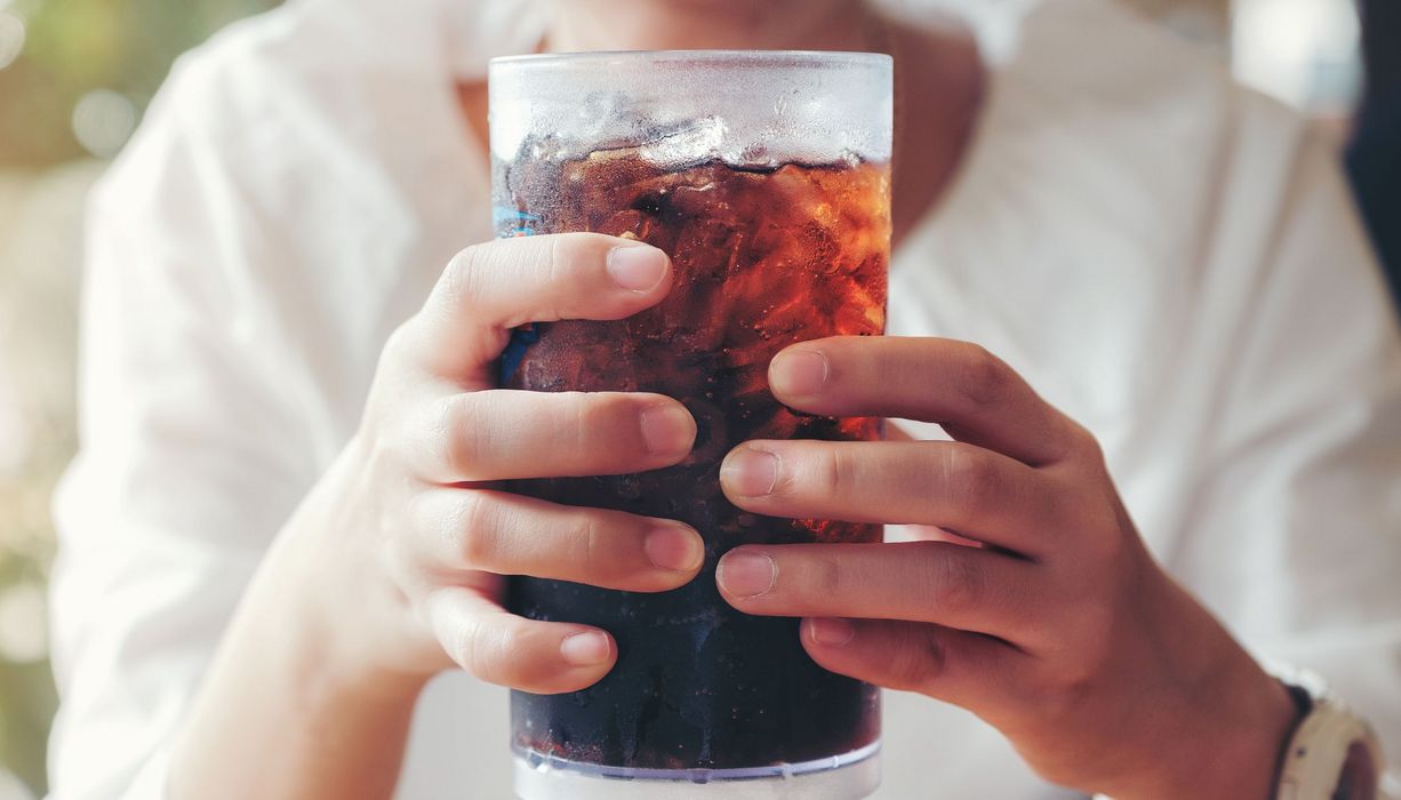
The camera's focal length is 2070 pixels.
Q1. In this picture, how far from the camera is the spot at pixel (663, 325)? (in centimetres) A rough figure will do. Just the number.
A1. 44

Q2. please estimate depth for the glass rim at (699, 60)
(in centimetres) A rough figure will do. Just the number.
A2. 43

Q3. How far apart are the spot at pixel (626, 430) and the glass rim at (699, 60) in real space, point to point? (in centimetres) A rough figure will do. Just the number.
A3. 8

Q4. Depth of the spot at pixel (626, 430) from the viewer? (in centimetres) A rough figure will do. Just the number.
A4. 43

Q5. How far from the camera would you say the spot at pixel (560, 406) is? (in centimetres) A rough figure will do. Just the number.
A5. 44

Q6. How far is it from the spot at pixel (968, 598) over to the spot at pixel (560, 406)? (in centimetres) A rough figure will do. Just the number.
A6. 10

